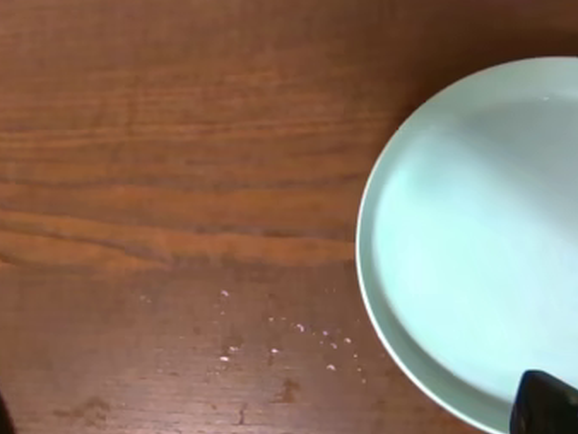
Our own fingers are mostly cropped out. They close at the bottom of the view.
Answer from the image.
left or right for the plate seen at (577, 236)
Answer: right
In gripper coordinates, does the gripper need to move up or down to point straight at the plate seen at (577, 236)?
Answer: down
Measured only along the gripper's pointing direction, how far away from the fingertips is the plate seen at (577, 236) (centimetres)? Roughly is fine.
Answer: 18 cm
